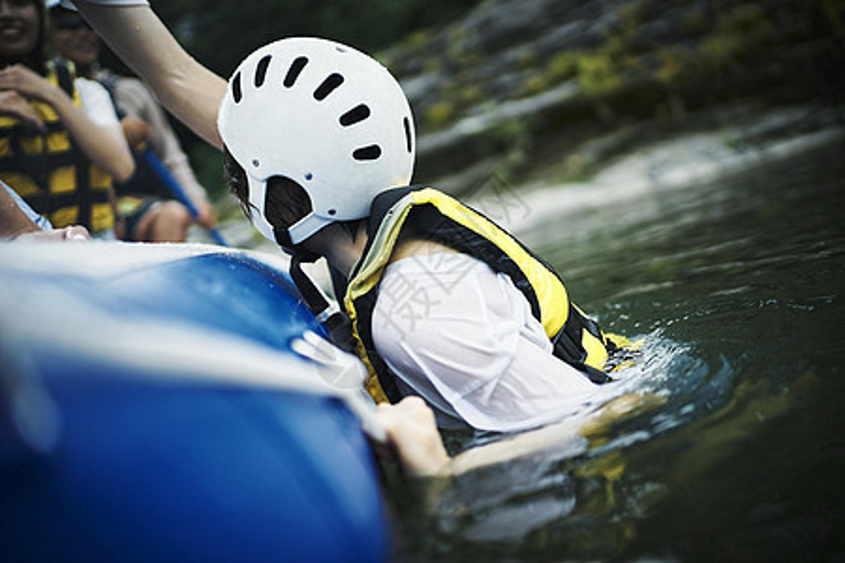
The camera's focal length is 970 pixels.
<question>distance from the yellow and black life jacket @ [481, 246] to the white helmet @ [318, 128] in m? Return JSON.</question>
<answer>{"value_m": 0.27}</answer>
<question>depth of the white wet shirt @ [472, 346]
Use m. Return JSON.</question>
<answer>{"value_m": 1.17}</answer>
